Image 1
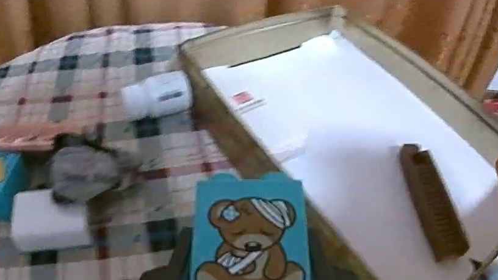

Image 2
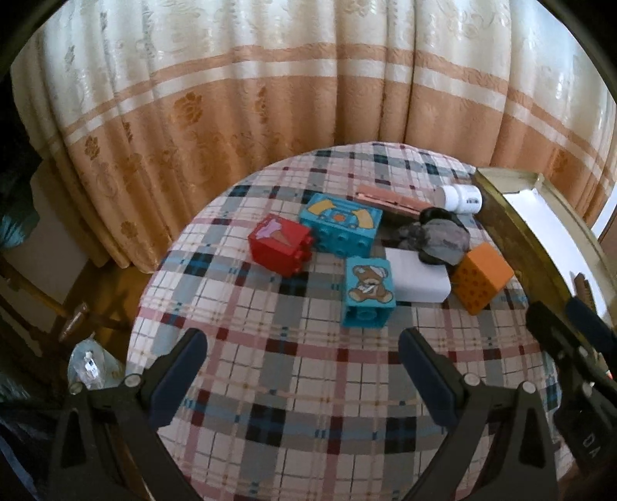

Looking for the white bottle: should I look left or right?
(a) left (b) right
b
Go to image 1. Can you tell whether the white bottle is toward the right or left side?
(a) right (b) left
b
